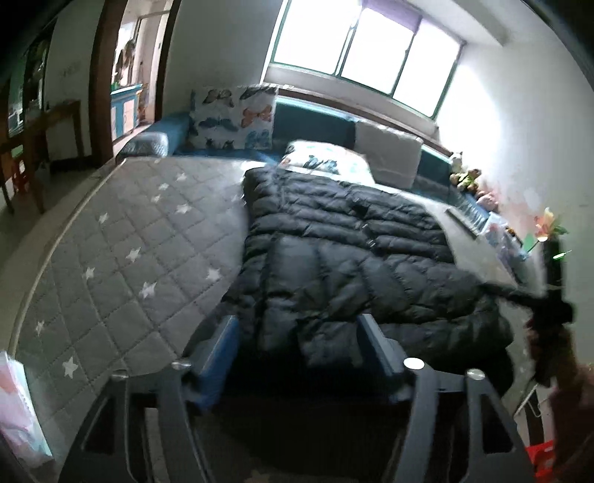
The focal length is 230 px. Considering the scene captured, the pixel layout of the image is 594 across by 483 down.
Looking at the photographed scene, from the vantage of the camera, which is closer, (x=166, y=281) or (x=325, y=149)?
(x=166, y=281)

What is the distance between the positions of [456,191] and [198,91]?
260.3 centimetres

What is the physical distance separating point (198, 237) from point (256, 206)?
0.110 metres

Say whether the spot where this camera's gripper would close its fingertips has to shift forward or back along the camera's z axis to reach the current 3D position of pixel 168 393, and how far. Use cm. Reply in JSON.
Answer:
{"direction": "back", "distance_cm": 7.8}

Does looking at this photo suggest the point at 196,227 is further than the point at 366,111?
No

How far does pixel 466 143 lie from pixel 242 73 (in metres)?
2.480

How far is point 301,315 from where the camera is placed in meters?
0.227

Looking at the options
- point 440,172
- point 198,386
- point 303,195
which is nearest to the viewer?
point 198,386

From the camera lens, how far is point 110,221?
318 mm

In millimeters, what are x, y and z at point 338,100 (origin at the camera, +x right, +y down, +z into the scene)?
(393, -1487, 1777)

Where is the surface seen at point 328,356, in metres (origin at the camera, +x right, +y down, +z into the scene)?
(0.028, 0.092, 0.193)

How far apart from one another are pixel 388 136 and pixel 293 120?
2.696ft

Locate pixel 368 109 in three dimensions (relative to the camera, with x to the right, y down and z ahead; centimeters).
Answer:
(72.0, -150.1, 189.2)

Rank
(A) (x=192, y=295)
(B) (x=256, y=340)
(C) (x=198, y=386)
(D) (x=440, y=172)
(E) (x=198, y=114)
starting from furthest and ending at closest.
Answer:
(D) (x=440, y=172) > (E) (x=198, y=114) > (A) (x=192, y=295) > (B) (x=256, y=340) > (C) (x=198, y=386)

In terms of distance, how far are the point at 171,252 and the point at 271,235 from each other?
15.9 centimetres

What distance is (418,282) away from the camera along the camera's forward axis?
0.325m

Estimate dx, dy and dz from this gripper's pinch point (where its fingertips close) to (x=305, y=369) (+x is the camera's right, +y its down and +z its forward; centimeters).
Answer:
(0.8, 6.7, 5.7)

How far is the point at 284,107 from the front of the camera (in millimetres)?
1539

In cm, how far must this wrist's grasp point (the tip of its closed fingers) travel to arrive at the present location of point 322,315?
11.0

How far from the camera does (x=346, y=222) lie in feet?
1.339

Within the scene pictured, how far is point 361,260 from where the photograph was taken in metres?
0.329

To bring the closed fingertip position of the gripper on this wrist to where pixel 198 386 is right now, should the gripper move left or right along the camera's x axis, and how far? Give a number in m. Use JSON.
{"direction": "left", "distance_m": 0.033}

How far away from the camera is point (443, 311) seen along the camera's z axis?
28.0cm

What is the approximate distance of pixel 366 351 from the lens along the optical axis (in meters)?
0.092

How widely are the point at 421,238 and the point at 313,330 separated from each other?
37.2 cm

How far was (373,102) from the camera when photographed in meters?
2.029

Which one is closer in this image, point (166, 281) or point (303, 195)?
point (166, 281)
